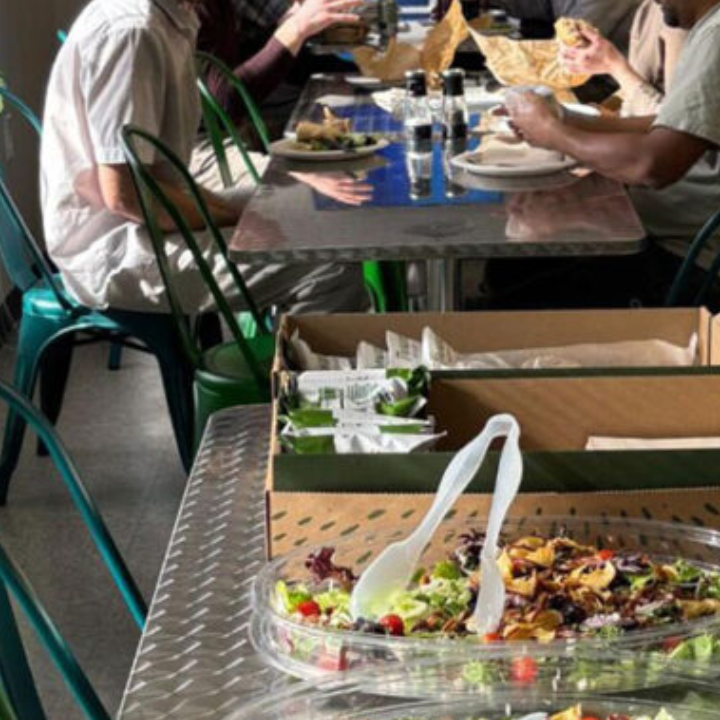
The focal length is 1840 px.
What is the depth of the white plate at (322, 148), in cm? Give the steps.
Edges: (270, 152), (389, 145)
Physical size ~ 25.1 cm
Apparent size = sqrt((389 - 270)**2 + (152 - 145)**2) = 119 px
Distance from the camera = focal length * physical size / apparent size = 1840 * 25.1 / 119 = 388.1 cm
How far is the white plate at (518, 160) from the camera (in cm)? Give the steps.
Edges: (451, 159), (572, 162)
Physical size ~ 24.4 cm
Apparent size = sqrt((572 - 451)**2 + (162 - 159)**2) = 121 px
Distance from the camera = focal length * physical size / apparent size = 1840 * 24.4 / 121 = 371.0 cm
